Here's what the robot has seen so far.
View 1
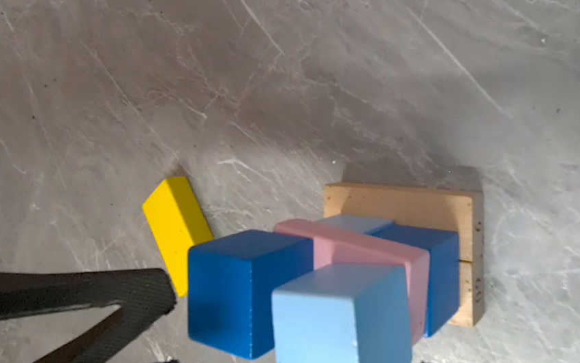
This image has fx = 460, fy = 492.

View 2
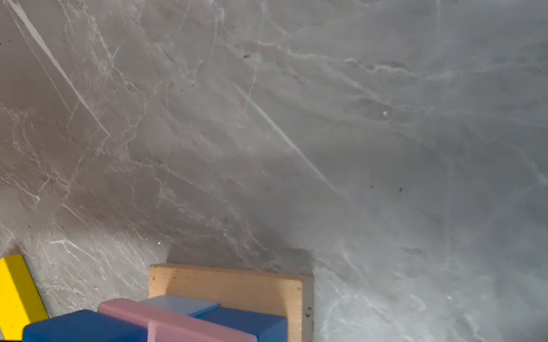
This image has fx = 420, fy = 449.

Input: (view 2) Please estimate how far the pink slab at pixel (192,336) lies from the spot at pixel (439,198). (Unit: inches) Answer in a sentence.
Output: They're about 3.8 inches apart.
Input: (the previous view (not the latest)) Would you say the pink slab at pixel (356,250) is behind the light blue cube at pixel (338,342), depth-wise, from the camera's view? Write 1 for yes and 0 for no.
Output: 1
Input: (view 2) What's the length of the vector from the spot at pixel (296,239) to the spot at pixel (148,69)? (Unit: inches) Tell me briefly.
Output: About 4.4 inches.
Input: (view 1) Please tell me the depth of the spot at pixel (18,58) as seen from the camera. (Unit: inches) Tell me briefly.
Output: Maybe 17.9 inches.
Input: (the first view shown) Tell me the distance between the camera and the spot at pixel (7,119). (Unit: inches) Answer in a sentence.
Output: Its depth is about 18.6 inches.
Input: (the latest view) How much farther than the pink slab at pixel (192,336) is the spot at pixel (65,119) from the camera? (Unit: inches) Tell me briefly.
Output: About 4.3 inches.
